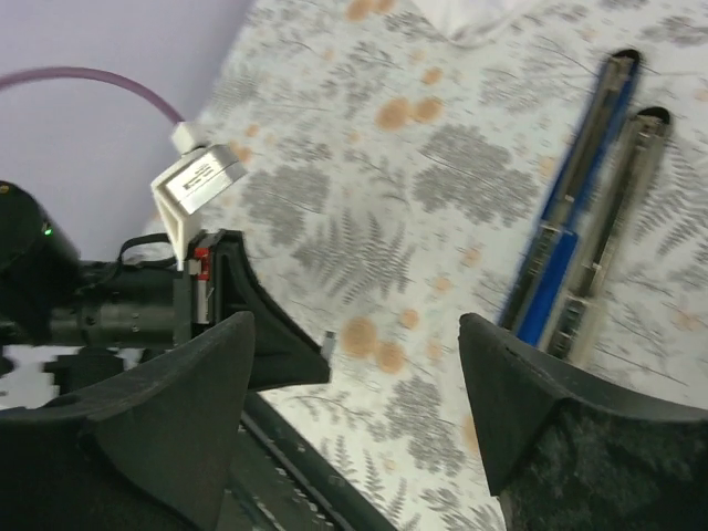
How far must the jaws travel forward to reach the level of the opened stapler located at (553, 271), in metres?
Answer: 0.119 metres
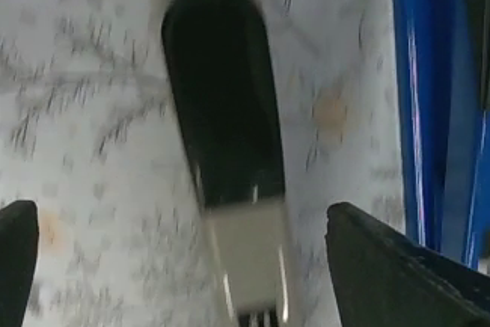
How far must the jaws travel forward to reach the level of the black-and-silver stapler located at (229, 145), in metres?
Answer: 0.020 metres
